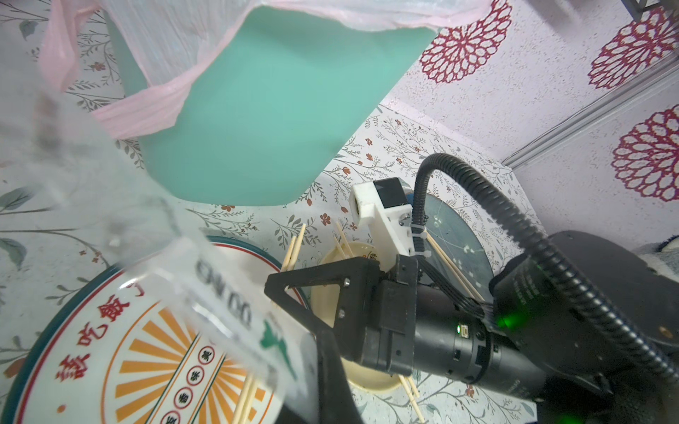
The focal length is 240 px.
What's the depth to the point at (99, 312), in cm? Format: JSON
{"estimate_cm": 16.7}
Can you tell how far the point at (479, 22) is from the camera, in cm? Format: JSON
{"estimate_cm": 46.7}
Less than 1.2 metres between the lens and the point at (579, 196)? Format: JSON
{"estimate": true}
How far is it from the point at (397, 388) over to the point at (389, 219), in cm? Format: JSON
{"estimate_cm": 18.7}
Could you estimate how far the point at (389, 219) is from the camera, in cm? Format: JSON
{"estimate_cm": 20.0}
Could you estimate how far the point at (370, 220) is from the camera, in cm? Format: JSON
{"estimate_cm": 21.2}
